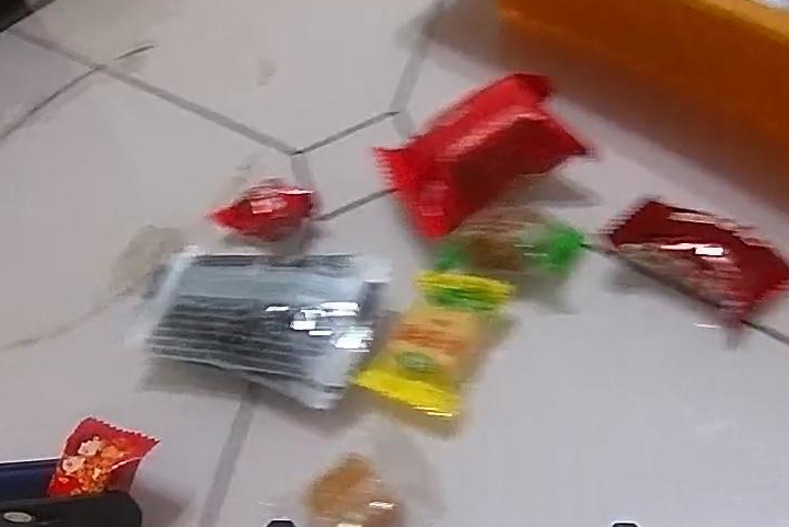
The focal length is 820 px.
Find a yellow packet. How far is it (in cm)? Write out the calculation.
Location: (437, 340)
Edges: (399, 319), (480, 355)
Size in pixels = √((480 − 399)² + (355 − 319)²) = 89 px
Real size ≈ 2.6 cm
Distance from the camera = focal length × real size ÷ size in pixels = 820 × 2.6 ÷ 89 = 24.0 cm
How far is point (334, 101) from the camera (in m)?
0.344
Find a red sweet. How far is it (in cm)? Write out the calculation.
Location: (497, 137)
Edges: (400, 198), (548, 111)
Size in pixels = √((548 − 400)² + (198 − 111)²) = 172 px
Real size ≈ 5.6 cm
Distance from the camera = focal length × real size ÷ size in pixels = 820 × 5.6 ÷ 172 = 26.7 cm
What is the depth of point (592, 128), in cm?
29.2
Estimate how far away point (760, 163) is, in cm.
26.2
